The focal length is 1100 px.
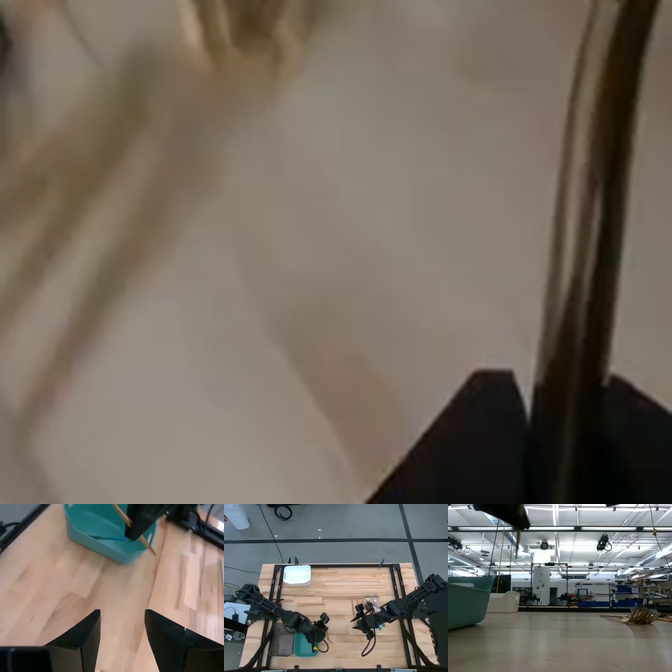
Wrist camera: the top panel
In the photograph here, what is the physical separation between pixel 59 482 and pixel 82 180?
0.102 metres

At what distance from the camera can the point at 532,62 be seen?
27.5 cm

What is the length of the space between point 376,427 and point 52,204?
0.153 m

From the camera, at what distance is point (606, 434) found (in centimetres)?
8.9

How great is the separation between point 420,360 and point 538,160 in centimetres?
6.3

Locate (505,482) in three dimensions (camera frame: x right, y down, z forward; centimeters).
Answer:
(1.2, 1.7, 7.8)

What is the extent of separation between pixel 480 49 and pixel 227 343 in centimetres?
11.9

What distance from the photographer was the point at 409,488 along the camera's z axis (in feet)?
0.255

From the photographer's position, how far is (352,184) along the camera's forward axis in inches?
12.16

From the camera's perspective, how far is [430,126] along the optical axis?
0.294 meters

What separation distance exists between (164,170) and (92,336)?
6.3cm

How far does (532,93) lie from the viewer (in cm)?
27.4

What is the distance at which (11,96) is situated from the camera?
0.407 m

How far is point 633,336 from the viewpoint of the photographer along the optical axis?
0.837 feet

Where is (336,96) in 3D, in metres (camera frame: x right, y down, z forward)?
(0.001, -0.044, 0.314)

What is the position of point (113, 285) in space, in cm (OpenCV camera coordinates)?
(-7.2, 1.1, 37.0)

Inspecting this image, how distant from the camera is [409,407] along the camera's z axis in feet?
0.968

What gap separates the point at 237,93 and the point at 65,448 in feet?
0.450
